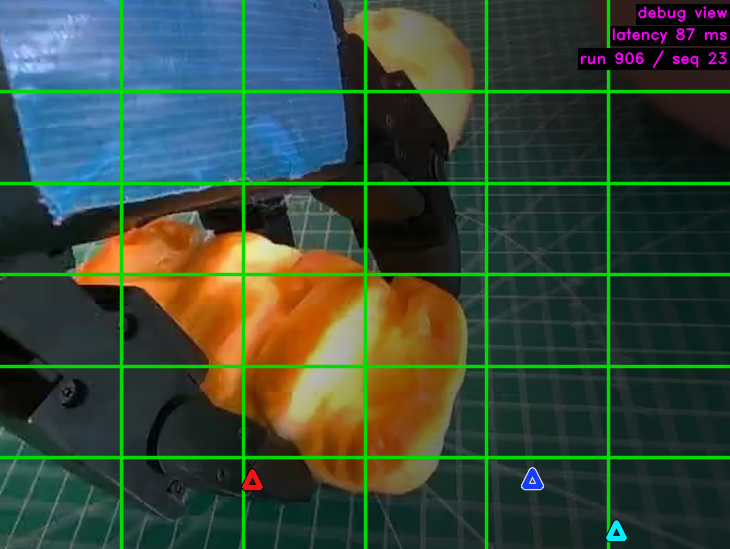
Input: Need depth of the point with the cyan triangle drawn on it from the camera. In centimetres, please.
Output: 13.9
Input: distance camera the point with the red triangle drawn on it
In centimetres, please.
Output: 9.7
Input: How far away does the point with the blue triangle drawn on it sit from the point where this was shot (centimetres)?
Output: 14.9
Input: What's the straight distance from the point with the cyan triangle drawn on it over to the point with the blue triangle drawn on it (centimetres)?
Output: 2.3
